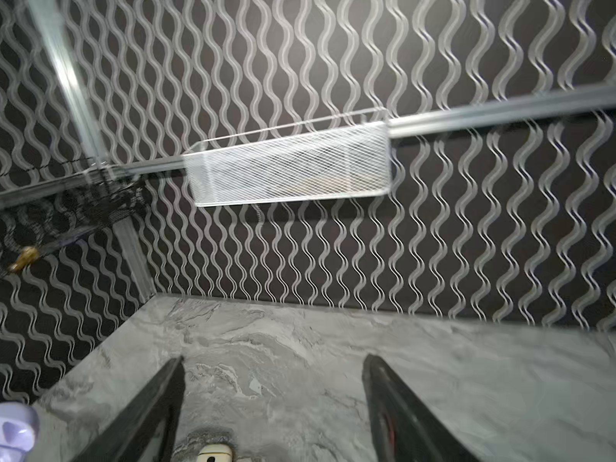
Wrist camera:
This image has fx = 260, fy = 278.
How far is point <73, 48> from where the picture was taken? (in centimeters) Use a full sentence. The depth of point <73, 48> is 58.1 cm.
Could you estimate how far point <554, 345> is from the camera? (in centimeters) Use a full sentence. In camera coordinates, point <554, 345> has a depth of 54.1 cm.
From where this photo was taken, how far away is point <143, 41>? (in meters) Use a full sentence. Point <143, 41> appears at a camera distance of 0.554 m.
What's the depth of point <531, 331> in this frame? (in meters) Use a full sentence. Along the camera's viewing axis, point <531, 331> is 0.574 m out.
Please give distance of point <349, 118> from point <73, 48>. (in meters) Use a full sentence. The vector from point <349, 118> to point <73, 48> has a length of 0.726 m.
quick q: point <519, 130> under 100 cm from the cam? yes
